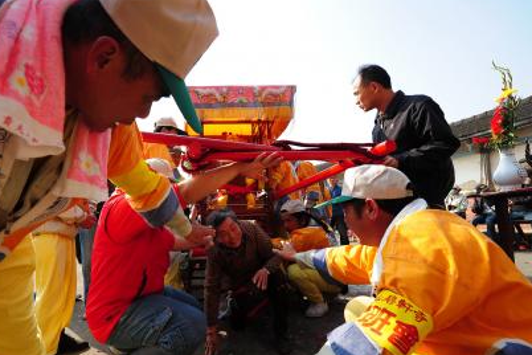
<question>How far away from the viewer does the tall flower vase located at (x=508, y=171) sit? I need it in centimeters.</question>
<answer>About 319.1 centimeters.</answer>
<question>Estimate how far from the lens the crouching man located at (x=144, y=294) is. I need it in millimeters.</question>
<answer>About 2271 millimeters.</answer>
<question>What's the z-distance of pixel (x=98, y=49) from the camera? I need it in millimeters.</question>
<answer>About 1148 millimeters.</answer>
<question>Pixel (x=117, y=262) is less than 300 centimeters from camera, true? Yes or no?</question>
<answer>Yes.</answer>
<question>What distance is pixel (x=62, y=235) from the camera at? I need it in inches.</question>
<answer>About 102.4 inches.</answer>
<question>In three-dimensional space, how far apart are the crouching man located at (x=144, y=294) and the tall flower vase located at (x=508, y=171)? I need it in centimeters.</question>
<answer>About 254.9 centimeters.</answer>
